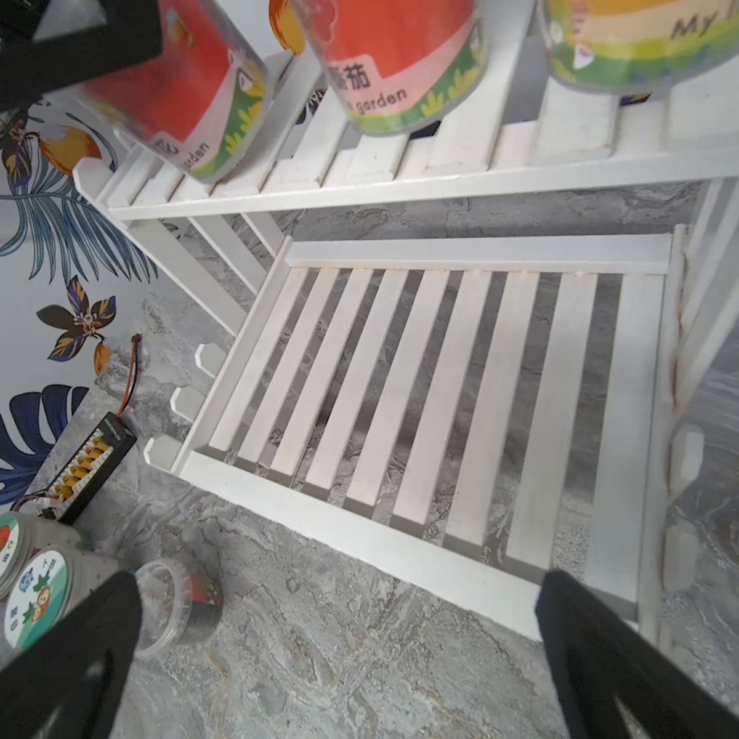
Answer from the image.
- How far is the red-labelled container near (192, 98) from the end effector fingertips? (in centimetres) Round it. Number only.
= 17
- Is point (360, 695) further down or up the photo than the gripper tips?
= down
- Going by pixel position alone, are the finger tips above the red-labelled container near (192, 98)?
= no
